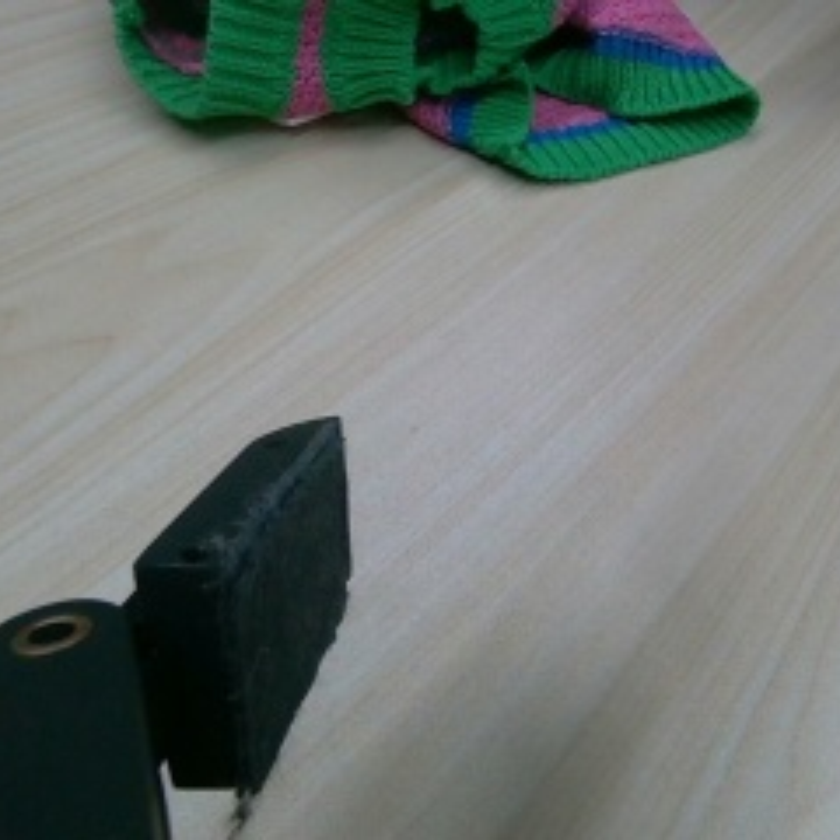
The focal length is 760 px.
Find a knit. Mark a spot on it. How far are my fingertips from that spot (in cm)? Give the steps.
Where the fingertips would meet: pixel (600, 470), depth ~ 11.4 cm
Knit: pixel (579, 89), depth ~ 23.9 cm
Ahead = object depth - fingertip depth = 23.9 - 11.4 = 12.5 cm
Right of the fingertips ~ 0.4 cm
Down from the fingertips ~ -11.2 cm
Distance = sqrt(ahead**2 + right**2 + down**2) = sqrt(12.5**2 + 0.4**2 + (-11.2)**2) = 16.8 cm
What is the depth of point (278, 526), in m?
0.077
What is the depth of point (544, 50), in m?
0.239
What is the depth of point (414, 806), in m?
0.123
